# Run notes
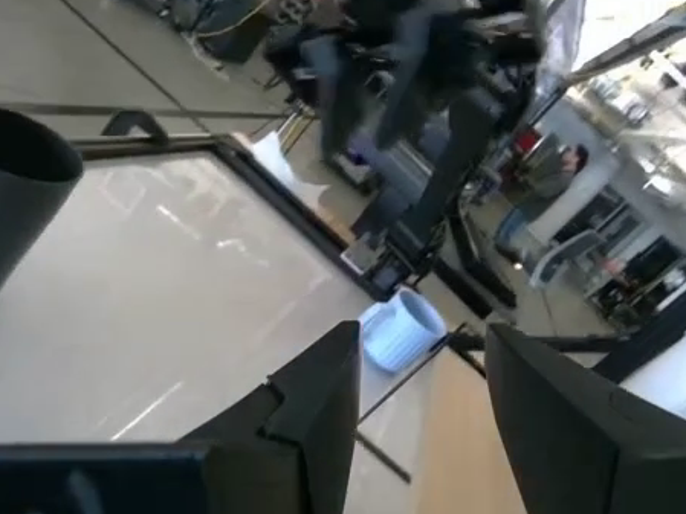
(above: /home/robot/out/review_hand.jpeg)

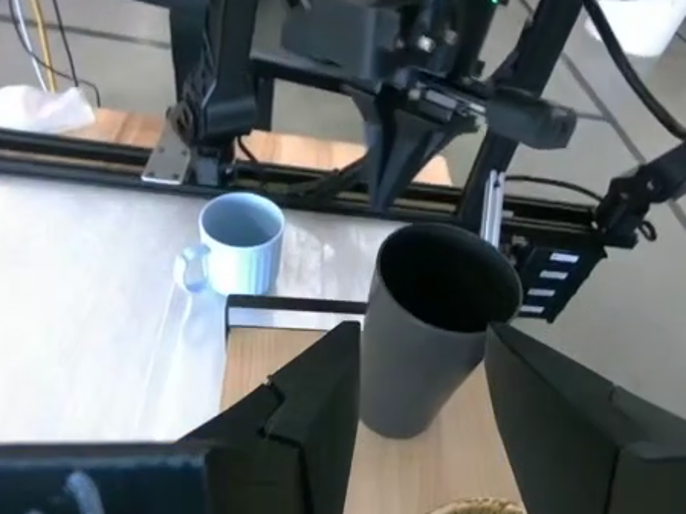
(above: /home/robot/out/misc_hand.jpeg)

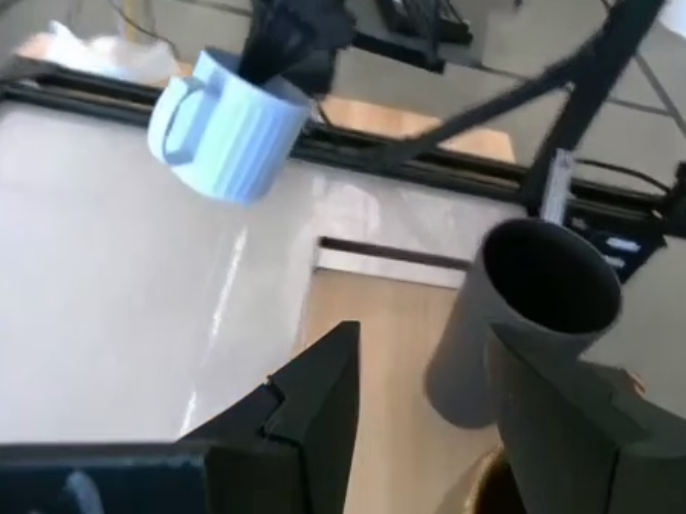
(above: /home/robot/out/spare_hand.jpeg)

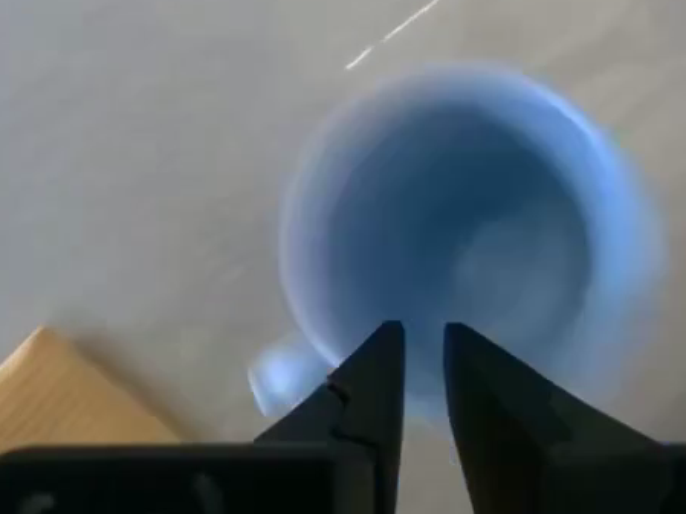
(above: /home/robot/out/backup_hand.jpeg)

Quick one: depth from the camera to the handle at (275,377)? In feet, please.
0.8 feet
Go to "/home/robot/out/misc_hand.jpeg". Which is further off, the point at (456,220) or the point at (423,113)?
the point at (456,220)
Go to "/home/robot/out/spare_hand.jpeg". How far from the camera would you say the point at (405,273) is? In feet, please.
1.4 feet
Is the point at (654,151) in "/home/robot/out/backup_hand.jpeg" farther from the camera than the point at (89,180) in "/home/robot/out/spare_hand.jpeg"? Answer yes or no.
no
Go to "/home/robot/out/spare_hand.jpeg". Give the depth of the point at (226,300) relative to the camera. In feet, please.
1.9 feet
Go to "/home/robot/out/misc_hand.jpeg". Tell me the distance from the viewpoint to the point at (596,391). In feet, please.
0.2 feet
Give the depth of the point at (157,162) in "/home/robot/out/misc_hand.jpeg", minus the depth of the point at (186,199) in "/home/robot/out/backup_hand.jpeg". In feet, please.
1.4 feet
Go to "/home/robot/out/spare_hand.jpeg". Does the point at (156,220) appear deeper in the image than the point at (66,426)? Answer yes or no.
yes
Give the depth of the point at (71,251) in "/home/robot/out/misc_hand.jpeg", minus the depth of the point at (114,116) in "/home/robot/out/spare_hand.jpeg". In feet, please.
-0.4 feet
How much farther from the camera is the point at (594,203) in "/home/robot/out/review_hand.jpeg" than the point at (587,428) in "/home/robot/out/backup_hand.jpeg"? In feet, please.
14.0 feet
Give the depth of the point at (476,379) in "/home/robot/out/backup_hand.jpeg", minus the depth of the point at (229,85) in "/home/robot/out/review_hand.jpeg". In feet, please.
-12.5 feet
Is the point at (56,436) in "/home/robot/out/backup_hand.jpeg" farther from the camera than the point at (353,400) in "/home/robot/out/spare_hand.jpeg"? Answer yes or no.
yes
